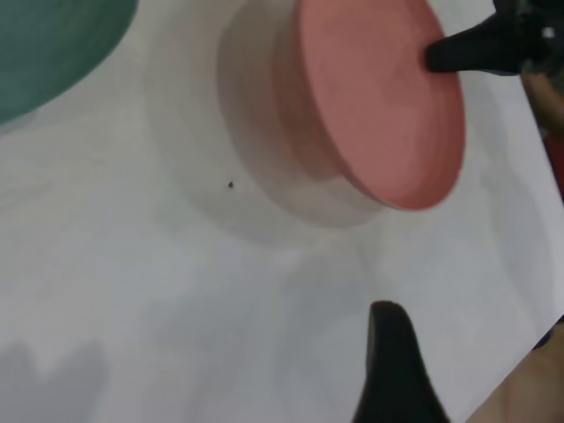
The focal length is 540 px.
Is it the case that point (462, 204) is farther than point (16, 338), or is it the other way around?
point (462, 204)

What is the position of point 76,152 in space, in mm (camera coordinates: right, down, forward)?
(-120, -37, 308)

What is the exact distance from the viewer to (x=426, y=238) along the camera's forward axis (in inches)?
19.66

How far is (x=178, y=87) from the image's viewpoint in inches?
14.29

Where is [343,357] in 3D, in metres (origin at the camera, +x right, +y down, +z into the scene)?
(0.041, 0.104, 0.402)

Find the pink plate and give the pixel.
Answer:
[371,98]

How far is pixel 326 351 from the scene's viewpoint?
39.2 cm

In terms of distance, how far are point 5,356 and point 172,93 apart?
0.187 metres

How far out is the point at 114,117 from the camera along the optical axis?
32.8 centimetres

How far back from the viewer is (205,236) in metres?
0.349

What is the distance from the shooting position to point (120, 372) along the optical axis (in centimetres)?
29.6

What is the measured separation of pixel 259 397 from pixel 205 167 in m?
0.155

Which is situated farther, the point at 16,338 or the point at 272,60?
the point at 272,60

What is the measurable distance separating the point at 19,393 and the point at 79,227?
0.291 ft

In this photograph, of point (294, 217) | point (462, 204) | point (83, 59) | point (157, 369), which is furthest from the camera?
point (462, 204)

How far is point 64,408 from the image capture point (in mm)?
274

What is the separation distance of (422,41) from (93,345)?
350 mm

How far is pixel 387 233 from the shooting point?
1.526 ft
